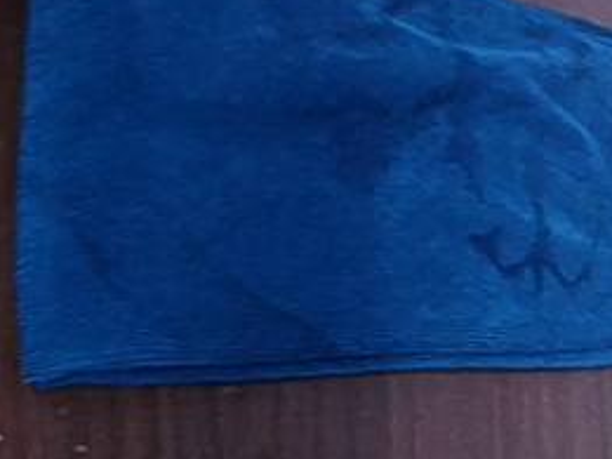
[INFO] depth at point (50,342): 16.7 centimeters
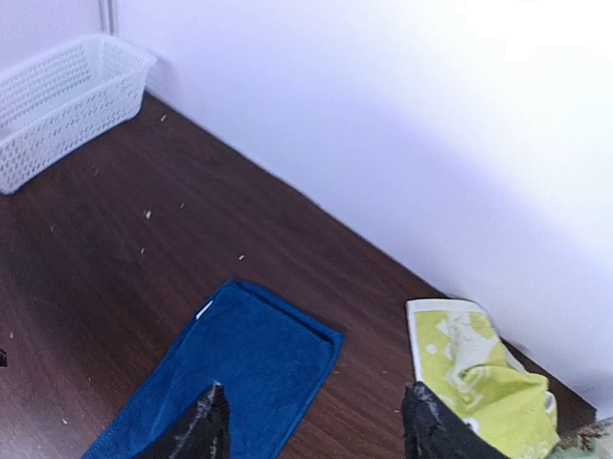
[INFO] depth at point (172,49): 45.0 centimeters
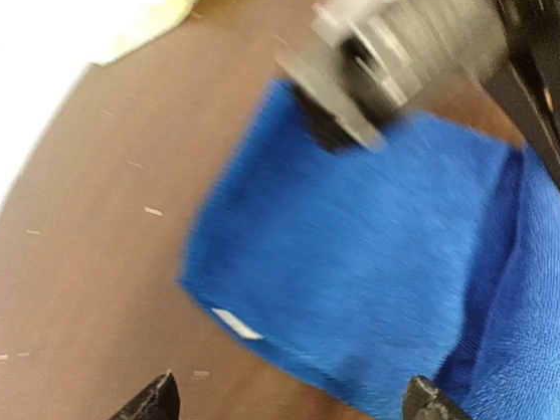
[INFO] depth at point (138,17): 35.0 centimeters
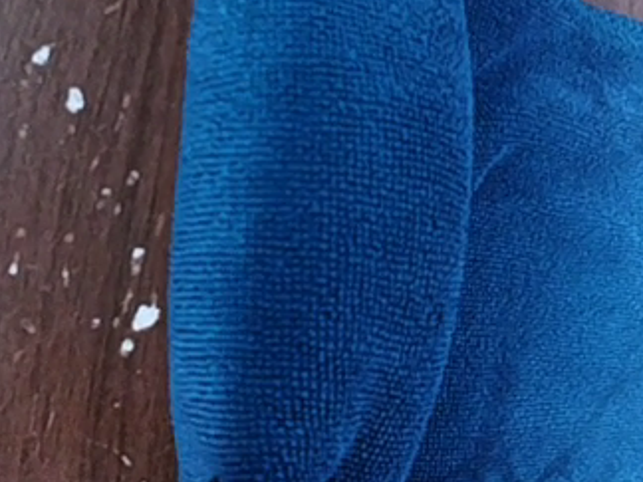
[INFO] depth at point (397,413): 9.4 centimeters
